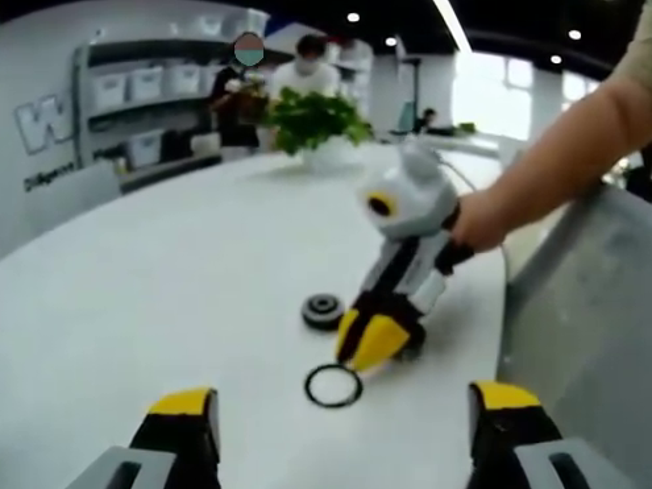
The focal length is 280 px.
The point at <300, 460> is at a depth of 15 centimeters.
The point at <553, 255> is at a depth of 26 centimeters.
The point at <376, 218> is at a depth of 25 centimeters.
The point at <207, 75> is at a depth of 189 centimeters.
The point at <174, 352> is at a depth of 24 centimeters.
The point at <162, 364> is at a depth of 22 centimeters.
